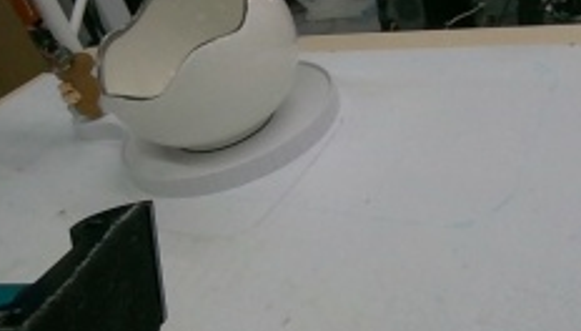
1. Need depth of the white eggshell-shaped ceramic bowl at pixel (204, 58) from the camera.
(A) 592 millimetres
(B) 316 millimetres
(B)
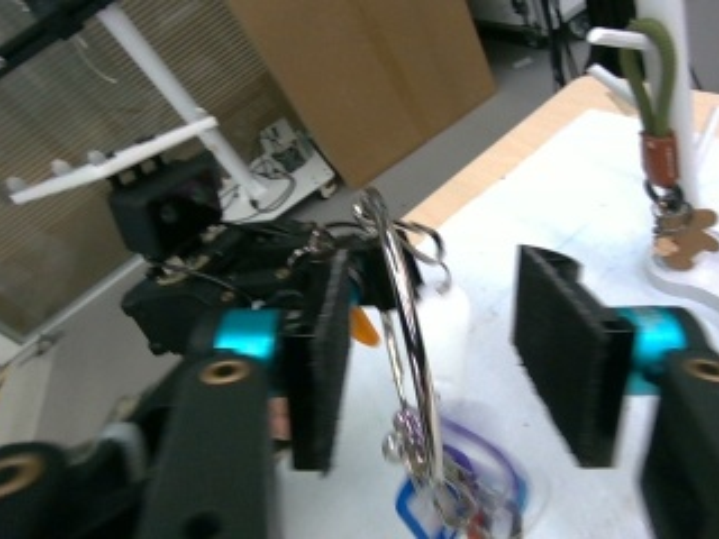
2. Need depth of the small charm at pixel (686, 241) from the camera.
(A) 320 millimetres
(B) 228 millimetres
(A)
